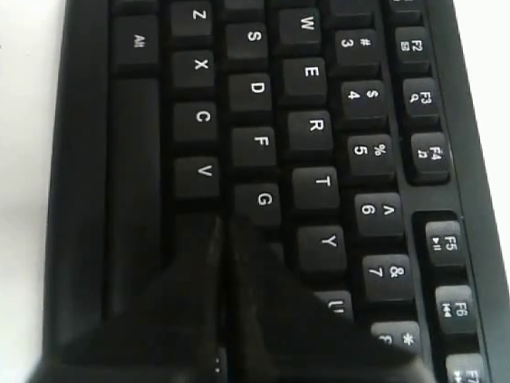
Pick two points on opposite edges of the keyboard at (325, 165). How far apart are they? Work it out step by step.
Real span: about 14.1 cm
Edges: (52, 165), (483, 165)
Span in the image = 483 - 52 = 431 px
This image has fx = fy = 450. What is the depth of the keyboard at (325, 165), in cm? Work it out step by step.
Distance = focal length * real span / span in the image = 450 * 14.1 / 431 = 14.7 cm
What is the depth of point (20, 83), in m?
0.168
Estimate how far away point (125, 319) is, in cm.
6.7
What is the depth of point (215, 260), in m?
0.091
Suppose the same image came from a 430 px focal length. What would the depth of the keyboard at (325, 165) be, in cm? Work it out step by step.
Distance = focal length * real span / span in the image = 430 * 14.1 / 431 = 14.1 cm
